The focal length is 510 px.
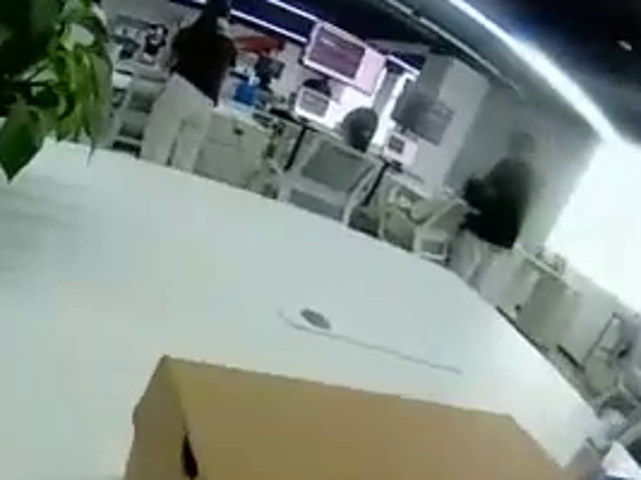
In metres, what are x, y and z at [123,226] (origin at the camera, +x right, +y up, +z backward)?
(-0.258, 0.025, -0.637)

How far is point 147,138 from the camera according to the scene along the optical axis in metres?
2.75

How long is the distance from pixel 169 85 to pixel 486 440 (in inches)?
107.03

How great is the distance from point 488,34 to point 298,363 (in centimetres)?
515.8

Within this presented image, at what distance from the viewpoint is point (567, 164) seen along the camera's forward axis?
5221mm

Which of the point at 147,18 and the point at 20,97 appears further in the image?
the point at 147,18

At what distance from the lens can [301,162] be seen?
286.5 cm

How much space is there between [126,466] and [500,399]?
1.883 feet

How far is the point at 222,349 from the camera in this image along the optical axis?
457 millimetres

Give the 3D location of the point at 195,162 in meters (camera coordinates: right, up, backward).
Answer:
(-0.730, 0.488, -2.977)

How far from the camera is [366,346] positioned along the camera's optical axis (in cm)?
61.9

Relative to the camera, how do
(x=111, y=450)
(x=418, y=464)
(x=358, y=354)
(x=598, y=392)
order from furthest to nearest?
(x=598, y=392), (x=358, y=354), (x=111, y=450), (x=418, y=464)

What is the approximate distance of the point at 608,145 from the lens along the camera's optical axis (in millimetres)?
4878

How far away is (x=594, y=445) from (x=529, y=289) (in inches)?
176.38

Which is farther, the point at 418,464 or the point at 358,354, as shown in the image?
the point at 358,354

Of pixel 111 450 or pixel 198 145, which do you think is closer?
pixel 111 450

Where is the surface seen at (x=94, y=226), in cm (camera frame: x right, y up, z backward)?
(-28.1, 2.6, -59.6)

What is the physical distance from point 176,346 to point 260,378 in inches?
7.85

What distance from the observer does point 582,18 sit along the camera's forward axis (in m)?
3.77

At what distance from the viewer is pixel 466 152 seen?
19.645ft

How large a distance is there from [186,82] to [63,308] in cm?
246.5

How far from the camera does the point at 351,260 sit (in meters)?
0.98

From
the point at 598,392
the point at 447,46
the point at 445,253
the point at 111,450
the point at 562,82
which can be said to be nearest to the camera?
the point at 111,450
